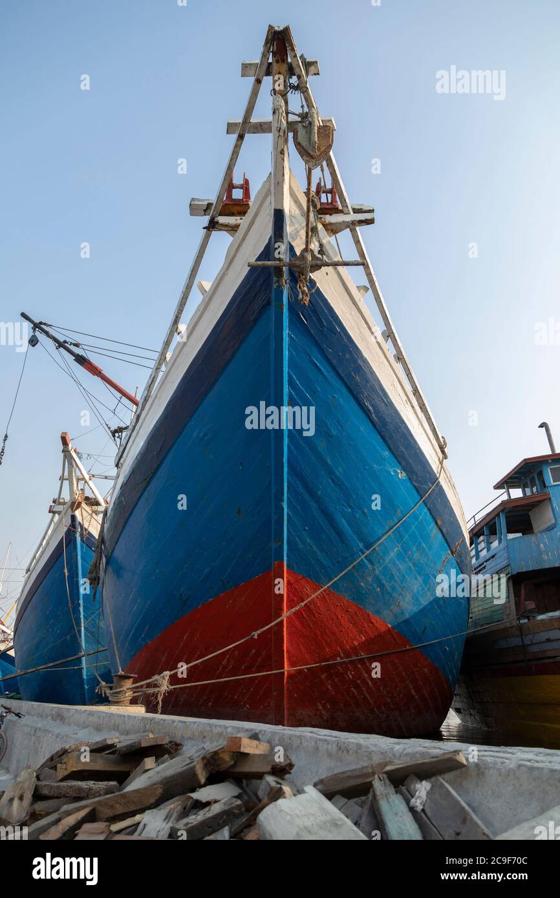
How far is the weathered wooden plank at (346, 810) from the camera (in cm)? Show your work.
Edges: (334, 797), (359, 820)
Actual size ~ 13.4 cm
Size in pixels = sqrt((359 - 334)**2 + (820 - 797)**2) = 34 px
Focal length ~ 540 px
Distance from the camera = focal length * actual size / size in pixels = 540 * 13.4 / 34 = 212.8 cm
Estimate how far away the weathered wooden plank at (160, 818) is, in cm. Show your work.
Edges: (134, 837), (183, 798)
Actual size ~ 24.3 cm
Size in pixels = sqrt((183 - 134)**2 + (837 - 798)**2) = 63 px
Distance from the camera = focal length * actual size / size in pixels = 540 * 24.3 / 63 = 208.3 cm
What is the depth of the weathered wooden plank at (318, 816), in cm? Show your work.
Edges: (258, 835), (366, 836)
Actual size ~ 36.2 cm
Size in pixels = sqrt((366 - 258)**2 + (836 - 835)**2) = 108 px
Distance from the camera = focal length * actual size / size in pixels = 540 * 36.2 / 108 = 181.0 cm
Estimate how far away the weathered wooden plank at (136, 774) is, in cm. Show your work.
Edges: (122, 784), (155, 759)
Actual size ~ 21.3 cm
Size in pixels = sqrt((155 - 122)**2 + (784 - 759)**2) = 41 px
Distance from the camera = focal length * actual size / size in pixels = 540 * 21.3 / 41 = 280.5 cm
